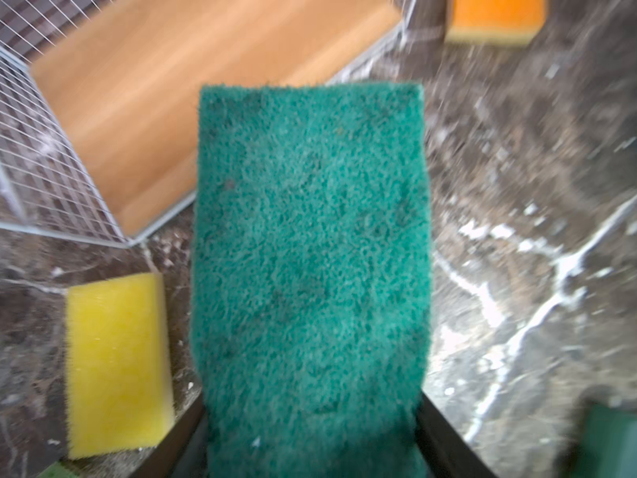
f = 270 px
The actual distance between the spot at (286,248) and the yellow sponge @ (116,363) is close to two hundred eight millimetres.
The segment joining the bottom board @ (182,83) and the green-faced sponge @ (310,248) has a length of two hundred thirty-four millimetres.
In this image, the depth of the spot at (66,453) is roughly two hundred nine millimetres.
The depth of the green-faced sponge @ (310,248) is seventy millimetres.
Looking through the camera, the bottom board @ (182,83) is about two hundred twenty-six millimetres away.
